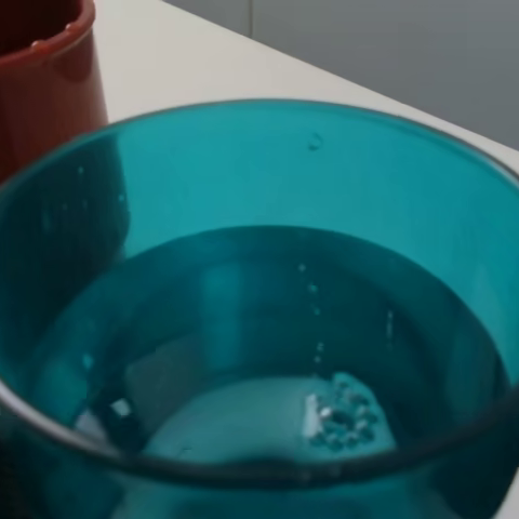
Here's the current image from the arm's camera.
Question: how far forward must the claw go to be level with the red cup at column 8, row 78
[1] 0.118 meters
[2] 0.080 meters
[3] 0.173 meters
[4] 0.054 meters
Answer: 4

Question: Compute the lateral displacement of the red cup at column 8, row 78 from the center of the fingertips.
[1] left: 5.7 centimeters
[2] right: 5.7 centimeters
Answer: 1

